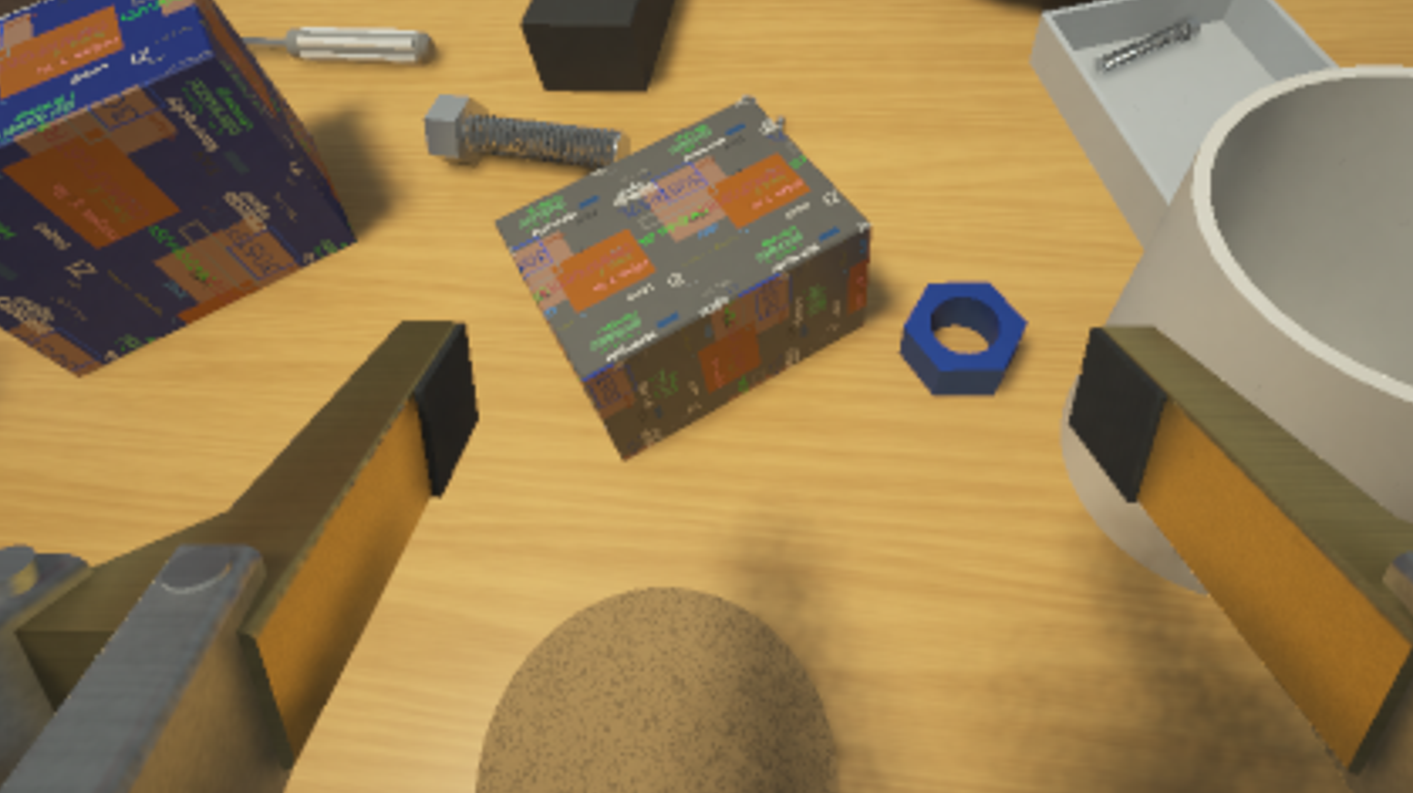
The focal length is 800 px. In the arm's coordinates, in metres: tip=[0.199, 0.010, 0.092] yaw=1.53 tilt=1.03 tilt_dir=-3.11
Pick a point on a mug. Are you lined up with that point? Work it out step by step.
Mug: pixel (1391, 275)
Spot straight below the gripper: (799, 610)
Gap right in the picture ≈ 0.153 m
Gap up in the picture ≈ 0.064 m
Picture right, in the arm's axes = (cos(yaw), sin(yaw)) = (cos(1.53), sin(1.53)) = (0.041, 0.999)
Picture up, in the arm's axes = (-sin(yaw), cos(yaw)) = (-0.999, 0.041)
Move = gap right × picture right + gap up × picture up = 0.153 × (0.041, 0.999) + 0.064 × (-0.999, 0.041) = (-0.058, 0.155) m
Target = tip + move = (0.199, 0.010) + (-0.058, 0.155) = (0.141, 0.165) m
Distance to move = √((-0.058)² + 0.155²) = 0.165 m
Lined up (within 0.02 m)? 0.165 ≥ 0.02, so no
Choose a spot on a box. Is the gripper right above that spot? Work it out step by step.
Box: pixel (693, 271)
Spot straight below the gripper: (799, 610)
Gap right in the picture ≈ -0.023 m
Gap up in the picture ≈ 0.079 m
Picture right, in the arm's axes = (cos(yaw), sin(yaw)) = (cos(1.53), sin(1.53)) = (0.041, 0.999)
Picture up, in the arm's axes = (-sin(yaw), cos(yaw)) = (-0.999, 0.041)
Move = gap right × picture right + gap up × picture up = -0.023 × (0.041, 0.999) + 0.079 × (-0.999, 0.041) = (-0.080, -0.020) m
Target = tip + move = (0.199, 0.010) + (-0.080, -0.020) = (0.119, -0.010) m
Distance to move = √((-0.080)² + (-0.020)²) = 0.082 m
Lined up (within 0.02 m)? 0.082 ≥ 0.02, so no
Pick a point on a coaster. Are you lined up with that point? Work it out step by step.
Coaster: pixel (655, 787)
Spot straight below the gripper: (799, 610)
Gap right in the picture ≈ -0.037 m
Gap up in the picture ≈ -0.042 m
Picture right, in the arm's axes = (cos(yaw), sin(yaw)) = (cos(1.53), sin(1.53)) = (0.041, 0.999)
Picture up, in the arm's axes = (-sin(yaw), cos(yaw)) = (-0.999, 0.041)
Move = gap right × picture right + gap up × picture up = -0.037 × (0.041, 0.999) + (-0.042) × (-0.999, 0.041) = (0.040, -0.039) m
Target = tip + move = (0.199, 0.010) + (0.040, -0.039) = (0.239, -0.029) m
Distance to move = √(0.040² + (-0.039)²) = 0.056 m
Lined up (within 0.02 m)? 0.056 ≥ 0.02, so no
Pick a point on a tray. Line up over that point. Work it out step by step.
Tray: pixel (1165, 79)
Spot straight below the gripper: (799, 610)
Gap right in the picture ≈ 0.154 m
Gap up in the picture ≈ 0.194 m
Picture right, in the arm's axes = (cos(yaw), sin(yaw)) = (cos(1.53), sin(1.53)) = (0.041, 0.999)
Picture up, in the arm's axes = (-sin(yaw), cos(yaw)) = (-0.999, 0.041)
Move = gap right × picture right + gap up × picture up = 0.154 × (0.041, 0.999) + 0.194 × (-0.999, 0.041) = (-0.187, 0.162) m
Target = tip + move = (0.199, 0.010) + (-0.187, 0.162) = (0.012, 0.172) m
Distance to move = √((-0.187)² + 0.162²) = 0.247 m
Already lined up (within 0.02 m)? 0.247 ≥ 0.02, so no
